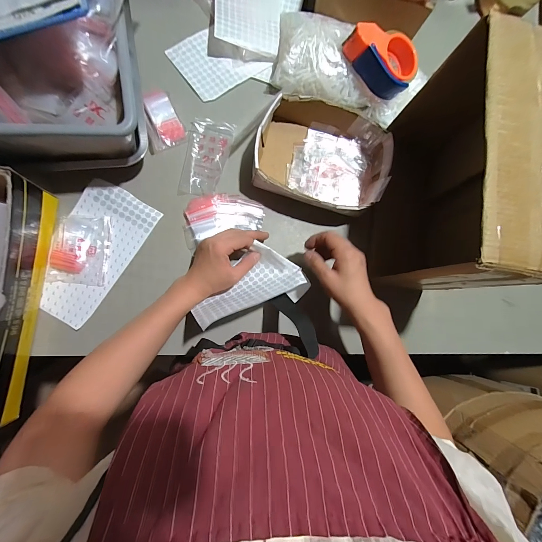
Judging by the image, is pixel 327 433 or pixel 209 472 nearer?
pixel 209 472

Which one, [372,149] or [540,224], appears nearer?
[540,224]

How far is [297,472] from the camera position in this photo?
173mm

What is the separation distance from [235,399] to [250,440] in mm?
37

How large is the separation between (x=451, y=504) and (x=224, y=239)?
0.374 metres

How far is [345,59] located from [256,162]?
0.924 feet

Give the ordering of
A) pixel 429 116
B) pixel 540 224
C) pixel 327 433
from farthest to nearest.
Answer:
1. pixel 429 116
2. pixel 540 224
3. pixel 327 433

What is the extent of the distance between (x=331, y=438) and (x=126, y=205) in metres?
0.459

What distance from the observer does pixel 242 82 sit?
0.526 m

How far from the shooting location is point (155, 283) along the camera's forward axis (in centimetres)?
46.8

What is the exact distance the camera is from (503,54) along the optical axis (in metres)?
0.317

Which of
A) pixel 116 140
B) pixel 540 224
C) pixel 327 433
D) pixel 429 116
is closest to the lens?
pixel 327 433

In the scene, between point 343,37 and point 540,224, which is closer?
point 540,224

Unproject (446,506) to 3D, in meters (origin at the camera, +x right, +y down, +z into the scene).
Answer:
(0.116, 0.156, 0.179)

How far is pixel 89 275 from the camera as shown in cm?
44.7

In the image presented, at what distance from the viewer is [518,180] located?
0.296 m

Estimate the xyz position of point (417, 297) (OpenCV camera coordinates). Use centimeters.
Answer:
(29.7, 5.3, 54.9)

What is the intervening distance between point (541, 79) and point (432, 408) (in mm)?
430

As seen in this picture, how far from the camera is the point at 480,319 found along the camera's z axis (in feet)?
1.936

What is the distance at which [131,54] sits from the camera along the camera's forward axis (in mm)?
445

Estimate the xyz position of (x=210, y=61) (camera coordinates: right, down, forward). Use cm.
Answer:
(-11.7, -40.2, 52.1)

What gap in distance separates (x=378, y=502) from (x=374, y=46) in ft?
2.072

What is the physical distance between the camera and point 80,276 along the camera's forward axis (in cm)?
44.6
